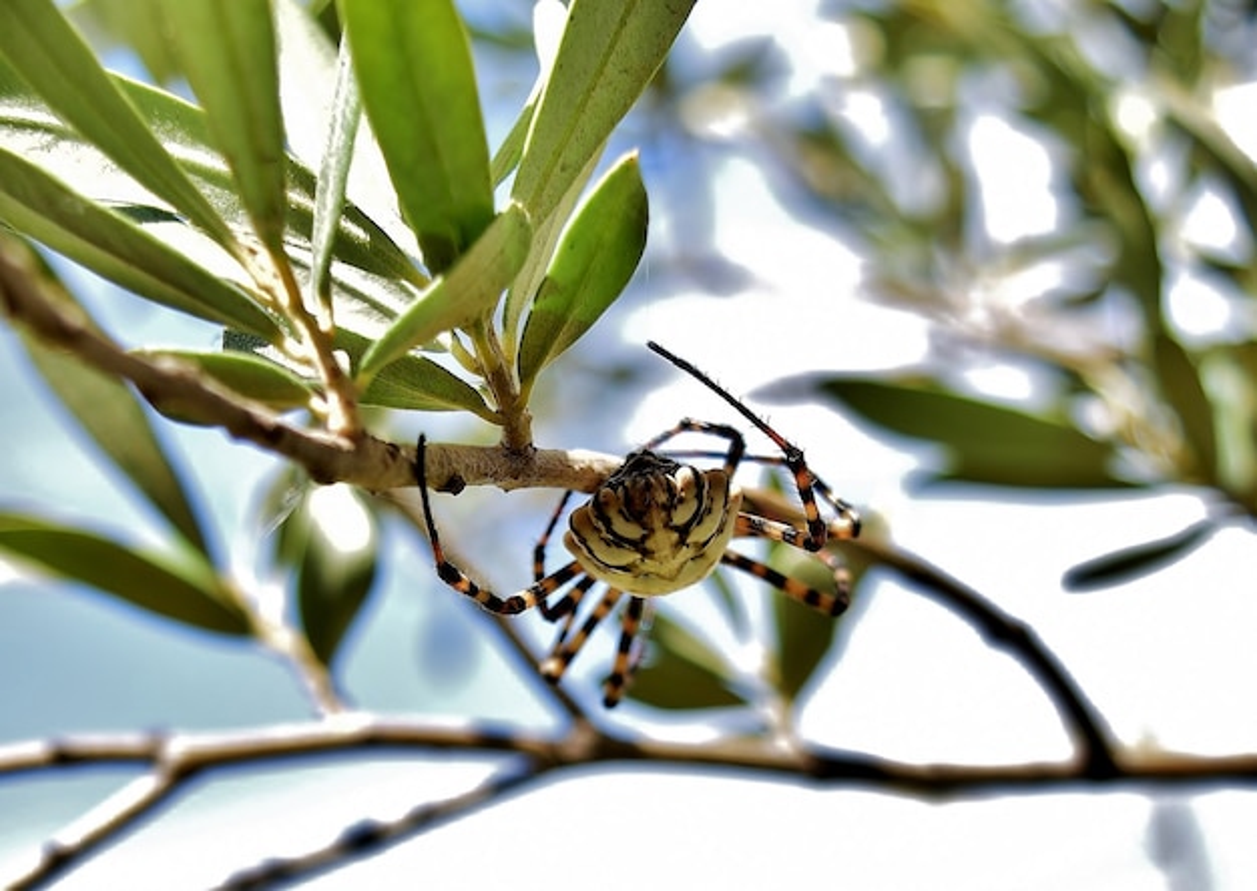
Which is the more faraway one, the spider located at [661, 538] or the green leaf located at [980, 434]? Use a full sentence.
As for the spider located at [661, 538] and the green leaf located at [980, 434], the farther away is the green leaf.

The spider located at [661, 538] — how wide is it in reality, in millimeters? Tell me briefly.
The spider located at [661, 538] measures 29mm across.

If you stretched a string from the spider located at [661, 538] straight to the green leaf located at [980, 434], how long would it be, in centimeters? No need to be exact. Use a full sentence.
The estimated distance from the green leaf located at [980, 434] to the spider located at [661, 538] is 6cm.

